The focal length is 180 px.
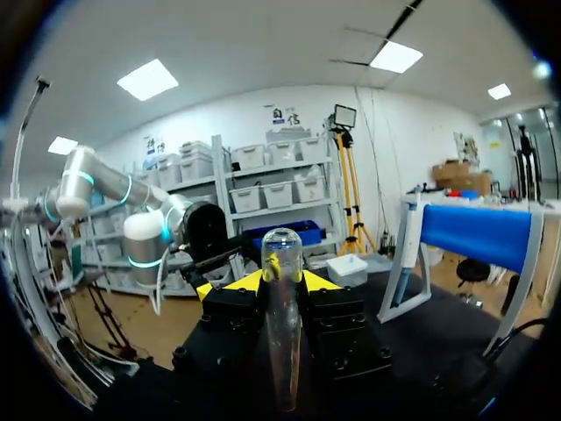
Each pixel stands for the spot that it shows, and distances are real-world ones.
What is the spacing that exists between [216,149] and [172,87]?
112.1 centimetres

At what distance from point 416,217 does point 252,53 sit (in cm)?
216.1

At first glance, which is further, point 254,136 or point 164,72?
point 254,136

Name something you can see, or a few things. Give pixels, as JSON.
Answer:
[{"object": "tube", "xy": [283, 332]}]

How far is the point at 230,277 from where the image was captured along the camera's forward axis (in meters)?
1.85

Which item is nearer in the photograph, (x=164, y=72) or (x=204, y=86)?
(x=164, y=72)

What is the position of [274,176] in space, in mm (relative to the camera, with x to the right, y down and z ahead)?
(-113, -338, 2188)

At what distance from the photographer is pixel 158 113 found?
212.7 cm

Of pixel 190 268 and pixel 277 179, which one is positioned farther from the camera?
pixel 277 179

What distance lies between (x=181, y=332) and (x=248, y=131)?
2.48 metres

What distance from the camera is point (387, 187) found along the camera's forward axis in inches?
95.26

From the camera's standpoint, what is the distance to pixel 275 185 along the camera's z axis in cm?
172.5

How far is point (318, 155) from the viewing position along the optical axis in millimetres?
1827

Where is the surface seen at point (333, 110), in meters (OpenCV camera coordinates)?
(0.709, -1.367, 2.351)

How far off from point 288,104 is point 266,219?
160.9 cm

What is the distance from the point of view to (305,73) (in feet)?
6.58

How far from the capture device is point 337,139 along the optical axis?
1.70 meters

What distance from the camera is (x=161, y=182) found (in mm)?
1778
